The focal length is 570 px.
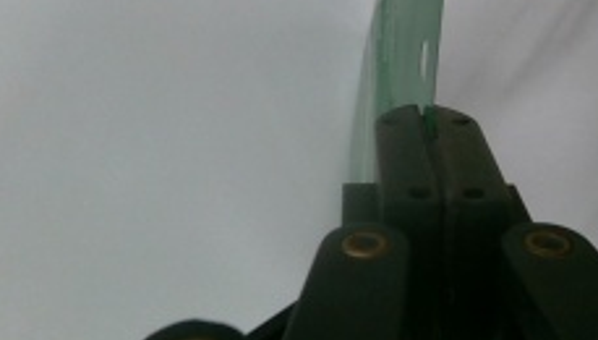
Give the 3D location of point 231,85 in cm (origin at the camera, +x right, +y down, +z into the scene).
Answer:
(-3.7, -4.8, 31.9)

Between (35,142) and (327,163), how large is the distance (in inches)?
6.12

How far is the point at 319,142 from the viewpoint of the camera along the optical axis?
1.037 feet

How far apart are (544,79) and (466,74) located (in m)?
0.048

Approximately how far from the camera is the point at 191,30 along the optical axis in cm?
32.1

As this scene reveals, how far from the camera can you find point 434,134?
115 millimetres

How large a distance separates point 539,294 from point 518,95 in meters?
0.280

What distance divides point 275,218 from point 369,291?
24.9 centimetres

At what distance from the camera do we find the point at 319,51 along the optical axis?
319mm

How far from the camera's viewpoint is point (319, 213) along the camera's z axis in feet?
1.028

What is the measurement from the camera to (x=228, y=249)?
1.027ft

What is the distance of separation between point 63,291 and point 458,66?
244 millimetres

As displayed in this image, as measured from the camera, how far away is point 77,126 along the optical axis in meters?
0.318

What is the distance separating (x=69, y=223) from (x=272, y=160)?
0.110 meters

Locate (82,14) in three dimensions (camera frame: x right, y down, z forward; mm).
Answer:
(-119, -86, 322)

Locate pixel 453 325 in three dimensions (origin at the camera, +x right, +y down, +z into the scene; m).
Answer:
(0.023, 0.023, 0.084)

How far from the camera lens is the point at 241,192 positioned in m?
0.315

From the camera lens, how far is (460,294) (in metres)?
0.082
